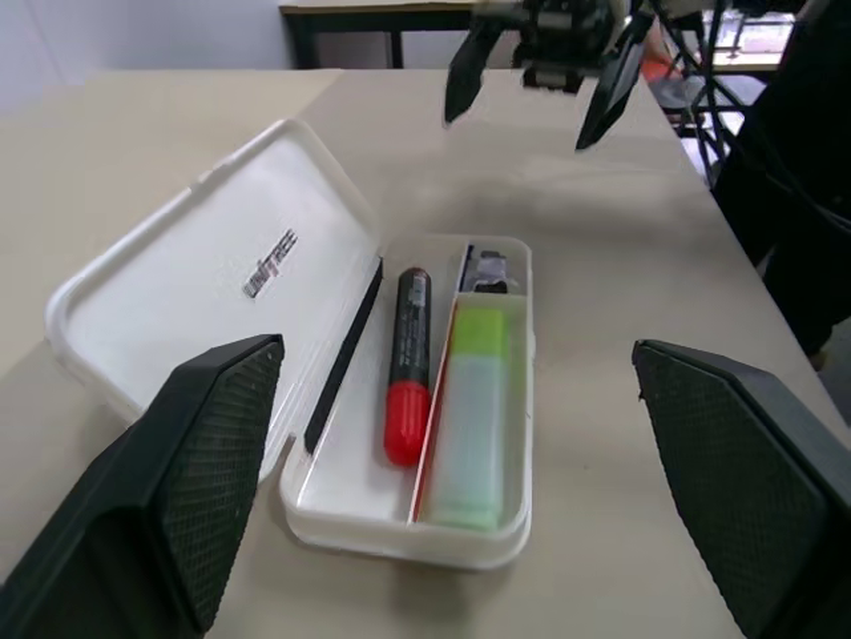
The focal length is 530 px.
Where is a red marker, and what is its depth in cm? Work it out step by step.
Position in the image: (406, 362)
Edge pixels: (390, 366), (428, 369)
Span in pixels = sqrt((428 - 390)^2 + (369 - 366)^2) = 38 px
True span: about 1.7 cm
Depth = focal length * true span / span in pixels = 530 * 1.7 / 38 = 23.7 cm
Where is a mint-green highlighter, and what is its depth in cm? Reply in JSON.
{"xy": [471, 412], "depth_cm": 21.0}
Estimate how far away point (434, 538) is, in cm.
16.8
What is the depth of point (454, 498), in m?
0.177
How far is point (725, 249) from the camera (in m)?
0.313
